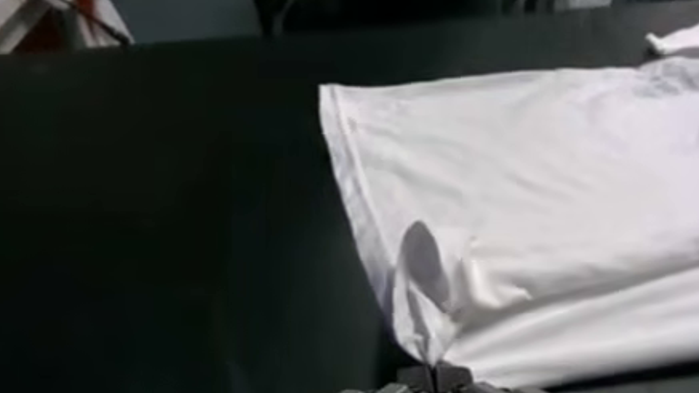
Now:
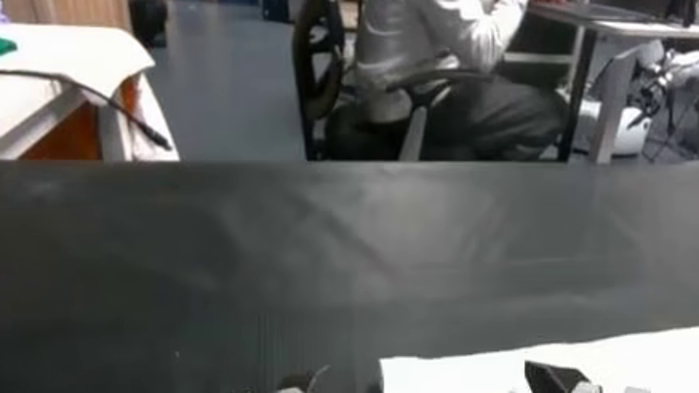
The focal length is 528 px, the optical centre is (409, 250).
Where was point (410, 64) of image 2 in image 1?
out of view
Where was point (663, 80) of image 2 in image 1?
out of view
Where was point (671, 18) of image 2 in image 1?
out of view
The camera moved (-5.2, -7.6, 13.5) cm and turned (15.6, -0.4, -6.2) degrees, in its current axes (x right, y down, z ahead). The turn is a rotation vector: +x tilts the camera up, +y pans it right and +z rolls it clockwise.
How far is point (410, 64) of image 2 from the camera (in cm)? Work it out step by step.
Match in image 1: out of view, so can't triangulate
Depth ≈ 142.5 cm
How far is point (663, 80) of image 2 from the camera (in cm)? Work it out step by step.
Match in image 1: out of view, so can't triangulate
Depth ≈ 182.4 cm
